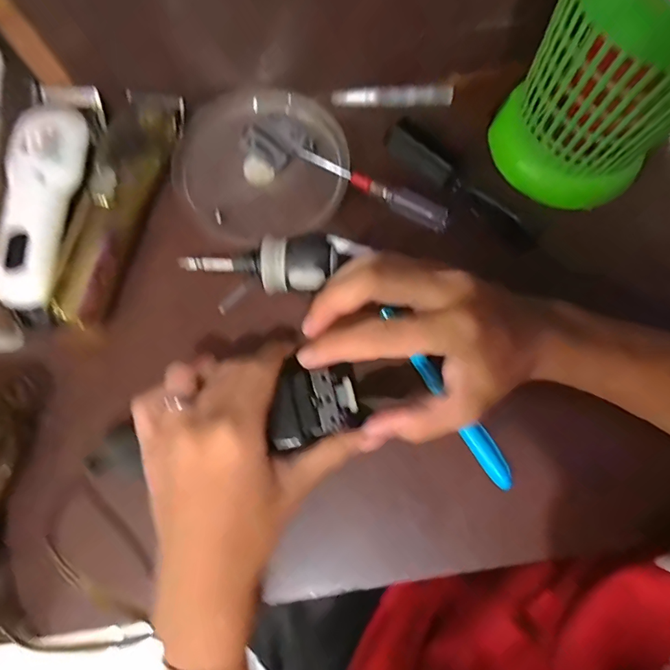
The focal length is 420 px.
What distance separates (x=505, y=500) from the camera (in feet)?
1.001

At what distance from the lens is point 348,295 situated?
21.5cm

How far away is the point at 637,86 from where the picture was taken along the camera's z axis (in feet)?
0.731

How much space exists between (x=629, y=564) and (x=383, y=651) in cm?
18.2

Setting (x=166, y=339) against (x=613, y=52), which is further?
(x=166, y=339)

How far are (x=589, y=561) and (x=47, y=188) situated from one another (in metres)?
0.441

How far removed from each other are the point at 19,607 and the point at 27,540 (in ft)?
0.129

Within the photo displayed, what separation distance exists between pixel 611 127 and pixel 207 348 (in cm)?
29.5

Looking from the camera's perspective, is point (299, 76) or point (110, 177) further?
point (299, 76)

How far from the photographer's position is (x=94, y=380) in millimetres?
296

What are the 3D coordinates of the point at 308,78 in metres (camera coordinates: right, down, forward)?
(-0.022, -0.212, 0.344)

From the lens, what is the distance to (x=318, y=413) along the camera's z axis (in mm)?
238

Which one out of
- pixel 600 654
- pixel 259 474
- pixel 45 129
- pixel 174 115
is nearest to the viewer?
pixel 259 474

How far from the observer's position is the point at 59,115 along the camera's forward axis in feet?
0.965

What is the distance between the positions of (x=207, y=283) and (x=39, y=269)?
0.107 m

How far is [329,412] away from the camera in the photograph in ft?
0.792

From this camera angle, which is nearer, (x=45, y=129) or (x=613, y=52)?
(x=613, y=52)

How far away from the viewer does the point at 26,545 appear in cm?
25.5

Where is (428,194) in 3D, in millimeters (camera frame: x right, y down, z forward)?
(75, -113, 334)

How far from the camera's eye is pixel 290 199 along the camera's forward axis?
0.325m

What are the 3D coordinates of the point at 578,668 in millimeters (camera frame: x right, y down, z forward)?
(150, 205, 255)

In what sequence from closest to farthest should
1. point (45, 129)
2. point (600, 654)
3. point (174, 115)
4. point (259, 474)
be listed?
point (259, 474)
point (600, 654)
point (45, 129)
point (174, 115)
